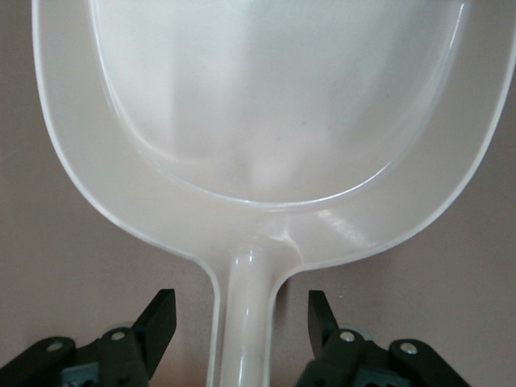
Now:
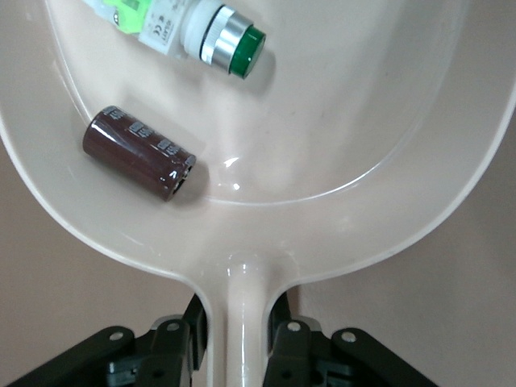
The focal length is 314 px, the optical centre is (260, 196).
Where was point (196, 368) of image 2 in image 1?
on the gripper
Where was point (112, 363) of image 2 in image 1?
on the gripper
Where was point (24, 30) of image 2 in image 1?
out of view
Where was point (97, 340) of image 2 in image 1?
on the gripper
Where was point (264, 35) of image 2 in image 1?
out of view
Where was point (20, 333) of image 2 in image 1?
out of view
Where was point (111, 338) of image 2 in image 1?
on the gripper
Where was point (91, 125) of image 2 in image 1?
moved
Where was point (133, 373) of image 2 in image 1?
on the gripper
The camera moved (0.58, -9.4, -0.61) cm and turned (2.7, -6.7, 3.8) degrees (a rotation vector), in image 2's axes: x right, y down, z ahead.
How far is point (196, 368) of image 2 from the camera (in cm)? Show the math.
Same point in image 1: it moves with the camera, so can't triangulate
Estimated depth: about 12.9 cm
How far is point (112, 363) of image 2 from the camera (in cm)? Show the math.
Same point in image 1: it moves with the camera, so can't triangulate
Estimated depth: about 10.3 cm
